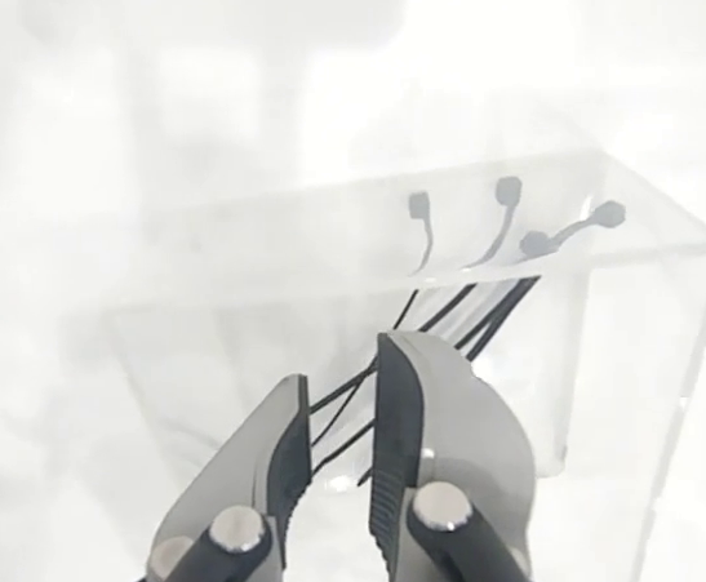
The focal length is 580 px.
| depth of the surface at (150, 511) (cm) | 16.6 |
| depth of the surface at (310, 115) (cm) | 11.5 |
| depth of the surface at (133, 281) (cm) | 13.1 |
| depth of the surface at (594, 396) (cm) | 14.6 |
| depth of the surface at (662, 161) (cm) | 11.9 |
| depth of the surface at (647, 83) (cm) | 11.3 |
